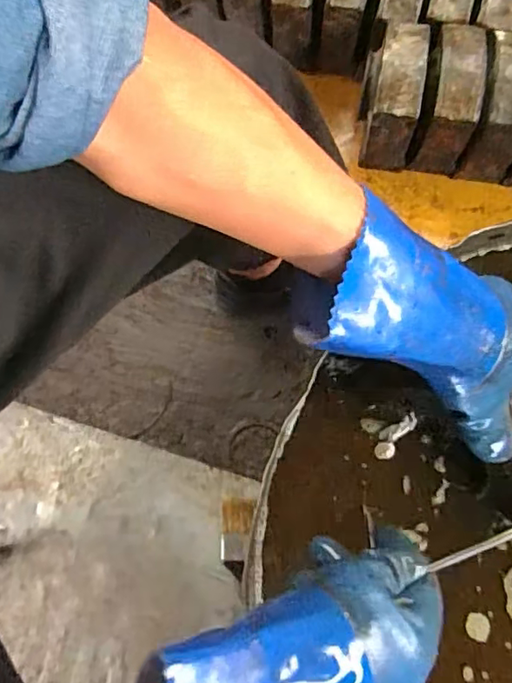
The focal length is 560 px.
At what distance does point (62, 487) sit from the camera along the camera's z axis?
32.28 inches

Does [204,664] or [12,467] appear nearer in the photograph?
[204,664]

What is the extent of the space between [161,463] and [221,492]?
0.095m

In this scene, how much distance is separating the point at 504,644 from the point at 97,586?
53.0cm

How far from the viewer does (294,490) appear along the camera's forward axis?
1.644 ft

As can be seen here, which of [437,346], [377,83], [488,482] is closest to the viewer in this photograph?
[437,346]

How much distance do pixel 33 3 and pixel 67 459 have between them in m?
0.704

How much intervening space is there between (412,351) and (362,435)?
19.0cm

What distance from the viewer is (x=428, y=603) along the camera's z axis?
0.351 metres

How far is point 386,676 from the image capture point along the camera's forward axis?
319mm

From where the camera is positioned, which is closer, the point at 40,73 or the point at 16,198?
the point at 40,73

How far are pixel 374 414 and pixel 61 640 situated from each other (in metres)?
0.573

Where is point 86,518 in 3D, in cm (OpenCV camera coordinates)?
(-23.5, 24.0, 80.9)

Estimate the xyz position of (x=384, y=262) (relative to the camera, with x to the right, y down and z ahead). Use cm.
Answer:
(7.2, -4.5, 30.8)

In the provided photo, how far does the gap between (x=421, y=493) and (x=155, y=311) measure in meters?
0.506

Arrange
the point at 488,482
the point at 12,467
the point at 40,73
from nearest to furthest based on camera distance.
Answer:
the point at 40,73 < the point at 488,482 < the point at 12,467

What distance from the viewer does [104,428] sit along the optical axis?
82.8 centimetres

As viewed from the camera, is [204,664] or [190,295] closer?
[204,664]

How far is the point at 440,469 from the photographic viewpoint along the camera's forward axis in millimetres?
492

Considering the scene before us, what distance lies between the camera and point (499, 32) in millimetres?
755

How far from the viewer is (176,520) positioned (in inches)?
31.42

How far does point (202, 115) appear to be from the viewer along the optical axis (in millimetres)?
272

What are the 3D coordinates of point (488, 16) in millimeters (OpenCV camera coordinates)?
(339, -472, 764)
